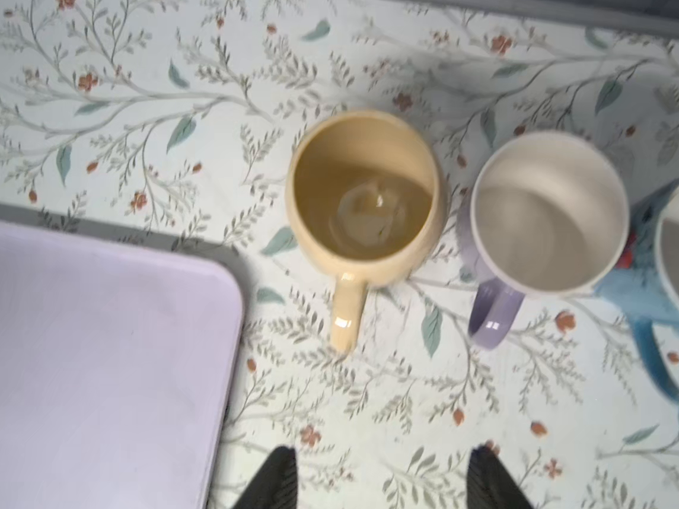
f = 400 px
Suppose the tan mug located at x=366, y=206 is pushed on its right side, camera view. Does it slide toward the purple mug located at x=544, y=213?
(A) no
(B) yes
(A) no

Suppose I flip the picture like a mirror. Where does the tan mug located at x=366, y=206 land relative to the purple mug located at x=544, y=213: left or right?
(A) right
(B) left
(A) right

If this image loads line by line from the bottom up, which of the tan mug located at x=366, y=206 or the handle located at x=496, y=299 appears on screen first?
(A) the tan mug
(B) the handle
(B) the handle

If the gripper ignored the item closer to the image's top edge, which of the tan mug located at x=366, y=206 or the handle located at x=496, y=299 would it pick?
(A) the tan mug
(B) the handle
(B) the handle

